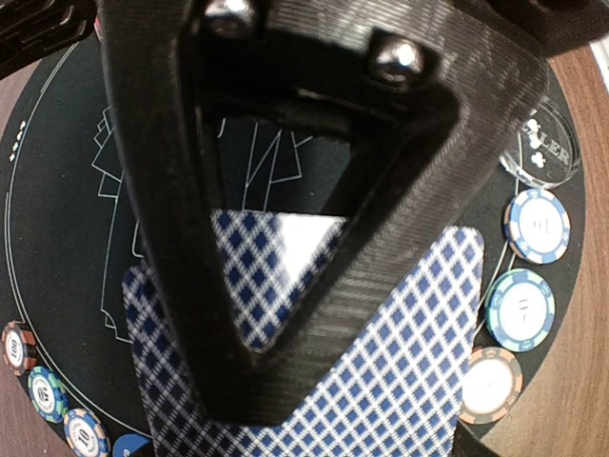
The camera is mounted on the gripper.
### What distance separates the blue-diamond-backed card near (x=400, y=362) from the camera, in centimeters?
approximately 5.5 centimeters

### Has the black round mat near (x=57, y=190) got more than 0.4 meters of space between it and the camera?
no

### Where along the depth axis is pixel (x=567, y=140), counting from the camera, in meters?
approximately 0.145 meters

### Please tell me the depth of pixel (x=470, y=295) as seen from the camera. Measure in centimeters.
approximately 5.6 centimeters

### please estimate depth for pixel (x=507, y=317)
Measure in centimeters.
approximately 13.2 centimeters

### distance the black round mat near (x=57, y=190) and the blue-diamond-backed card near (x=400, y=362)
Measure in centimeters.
approximately 24.5 centimeters

